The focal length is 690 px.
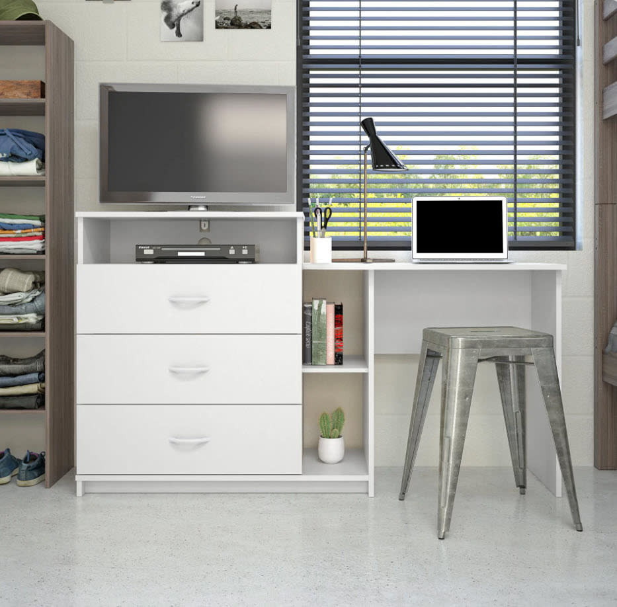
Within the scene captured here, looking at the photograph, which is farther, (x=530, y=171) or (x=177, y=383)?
(x=530, y=171)

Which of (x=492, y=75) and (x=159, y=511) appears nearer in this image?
(x=159, y=511)

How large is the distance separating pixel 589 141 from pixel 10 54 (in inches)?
96.0

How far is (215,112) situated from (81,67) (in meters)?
0.66

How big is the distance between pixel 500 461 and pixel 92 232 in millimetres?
1896

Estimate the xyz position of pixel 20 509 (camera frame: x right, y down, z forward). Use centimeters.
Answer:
(-98, 70, 236)

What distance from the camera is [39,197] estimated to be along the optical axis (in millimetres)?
2889

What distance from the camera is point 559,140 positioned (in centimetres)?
298

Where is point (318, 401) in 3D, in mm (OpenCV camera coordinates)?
(42, 412, 2926)

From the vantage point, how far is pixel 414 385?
2.93 metres

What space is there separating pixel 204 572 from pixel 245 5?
2210 mm

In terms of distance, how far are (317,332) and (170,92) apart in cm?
109

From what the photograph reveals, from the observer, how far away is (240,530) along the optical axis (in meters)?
2.15

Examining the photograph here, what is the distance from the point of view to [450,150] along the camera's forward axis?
9.77 feet

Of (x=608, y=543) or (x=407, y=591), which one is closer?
(x=407, y=591)

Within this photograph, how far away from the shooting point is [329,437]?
267cm

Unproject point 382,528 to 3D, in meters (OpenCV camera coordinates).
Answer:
(0.23, 0.70, 2.17)

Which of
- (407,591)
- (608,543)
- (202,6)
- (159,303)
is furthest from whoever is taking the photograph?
(202,6)

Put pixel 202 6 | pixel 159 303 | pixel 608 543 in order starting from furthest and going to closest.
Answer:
pixel 202 6, pixel 159 303, pixel 608 543

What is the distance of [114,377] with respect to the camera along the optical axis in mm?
2457

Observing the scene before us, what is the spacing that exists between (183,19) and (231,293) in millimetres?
1246

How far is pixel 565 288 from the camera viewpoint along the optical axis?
2.90 m

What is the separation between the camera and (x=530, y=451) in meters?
2.77
